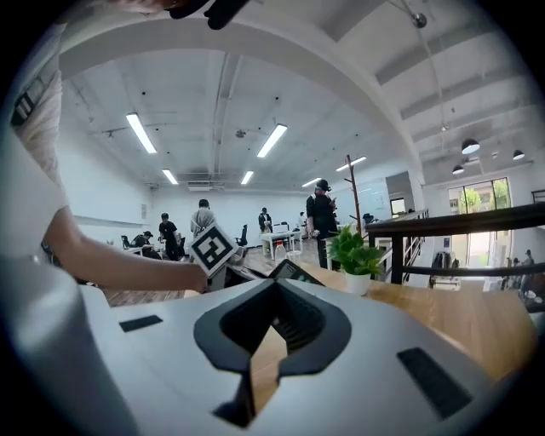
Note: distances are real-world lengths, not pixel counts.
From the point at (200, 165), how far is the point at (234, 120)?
About 2.43 metres
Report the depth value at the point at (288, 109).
About 2.53 metres
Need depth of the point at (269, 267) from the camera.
About 3.55 metres
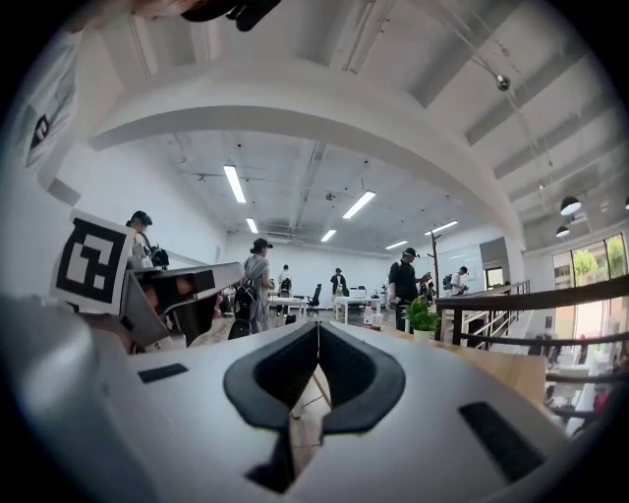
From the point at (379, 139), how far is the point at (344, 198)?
About 3.42 metres
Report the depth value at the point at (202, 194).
About 3.74 metres
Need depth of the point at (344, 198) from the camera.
About 4.28 metres
